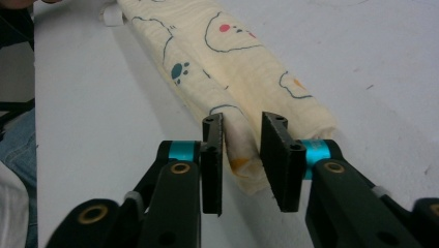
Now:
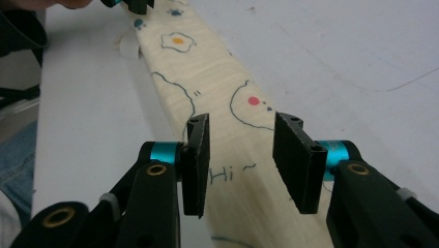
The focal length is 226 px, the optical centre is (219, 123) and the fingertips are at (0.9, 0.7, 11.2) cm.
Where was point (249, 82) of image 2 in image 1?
[221, 13]
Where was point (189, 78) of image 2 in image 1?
[165, 15]
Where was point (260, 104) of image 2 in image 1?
[230, 29]
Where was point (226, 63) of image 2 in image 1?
[200, 2]
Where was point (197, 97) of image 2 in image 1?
[173, 30]
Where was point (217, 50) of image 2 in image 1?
out of view
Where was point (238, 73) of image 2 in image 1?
[211, 8]
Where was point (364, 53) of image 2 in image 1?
out of view
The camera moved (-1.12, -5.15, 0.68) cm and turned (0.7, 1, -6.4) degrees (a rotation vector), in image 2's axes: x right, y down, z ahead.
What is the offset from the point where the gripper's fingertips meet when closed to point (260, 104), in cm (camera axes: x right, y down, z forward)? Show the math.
Match in image 1: (230, 29)
Lens distortion: small
Without the rotation = (230, 29) rotated by (-0.7, -1, 6.4) degrees = (236, 34)
Shift in y = 34 - 104 = -70 px
Pixels from centre = 34 - 123 = -89 px
Depth = (focal length · move down - pixels from centre · move ahead) / shift = (226 · (-5.15) - (-89) · 0.68) / (-70) = (-1163.9 - (-60.52)) / (-70) = -1103.38 / (-70) = 15.8 cm
Right of the camera = (x - centre x) · depth / focal length = (260 - 219) · 15.8 / 226 = 2.9 cm
Down from the camera = (y - centre y) · depth / focal length = (104 - 123) · 15.8 / 226 = -1.3 cm
Offset = (right, down, depth) - fingertips = (2.9, -1.3, 15.8) - (0.9, 0.7, 11.2) = (2.0, -2.0, 4.6) cm
Would the fingertips close on that exact spot? no
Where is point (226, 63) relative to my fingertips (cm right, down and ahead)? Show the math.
Match in image 1: (200, 2)
Lens distortion: small
Without the rotation = (200, 2) rotated by (-0.7, -1, 6.4) degrees = (210, 4)
Shift in y = 4 - 63 = -59 px
Pixels from centre = 4 - 123 = -119 px
Depth = (focal length · move down - pixels from centre · move ahead) / shift = (226 · (-5.15) - (-119) · 0.68) / (-59) = (-1163.9 - (-80.92)) / (-59) = -1082.98 / (-59) = 18.4 cm
Right of the camera = (x - centre x) · depth / focal length = (226 - 219) · 18.4 / 226 = 0.6 cm
Down from the camera = (y - centre y) · depth / focal length = (63 - 123) · 18.4 / 226 = -4.9 cm
Offset = (right, down, depth) - fingertips = (0.6, -4.9, 18.4) - (0.9, 0.7, 11.2) = (-0.3, -5.6, 7.2) cm
Would the fingertips close on that exact spot? no
